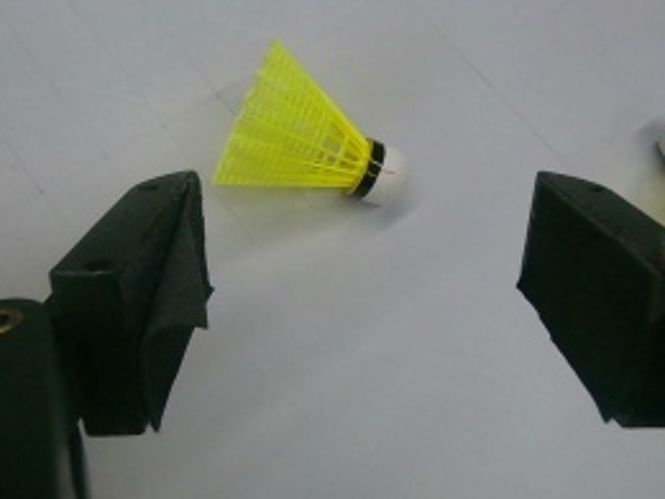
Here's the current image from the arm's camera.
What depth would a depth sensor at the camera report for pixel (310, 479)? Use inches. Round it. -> 8 inches
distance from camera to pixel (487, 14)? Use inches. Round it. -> 12 inches
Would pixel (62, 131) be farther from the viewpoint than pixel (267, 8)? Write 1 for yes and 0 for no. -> 0
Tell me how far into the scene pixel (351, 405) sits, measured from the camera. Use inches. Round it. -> 9 inches
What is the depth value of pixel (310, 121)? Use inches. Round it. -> 9 inches
